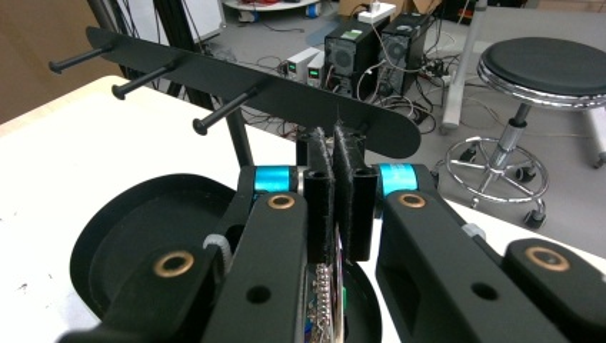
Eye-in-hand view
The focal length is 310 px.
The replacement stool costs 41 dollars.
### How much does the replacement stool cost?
The replacement stool costs 41 dollars.

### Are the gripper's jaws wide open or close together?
The gripper's jaws are close together.

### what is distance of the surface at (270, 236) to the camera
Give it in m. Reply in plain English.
0.064 m.

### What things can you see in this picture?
There is a black gripper, a black rack with pegs, black round dishes on a white table, a round stool, and some computer equipment with cables on the floor.

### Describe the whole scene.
A black two-fingered gripper reaches over a white tabletop that holds black round dishes and a dark rack with pegs sticking out. Behind the table, a wheeled stool stands on a grey floor near black electronic boxes and a tangle of cables.

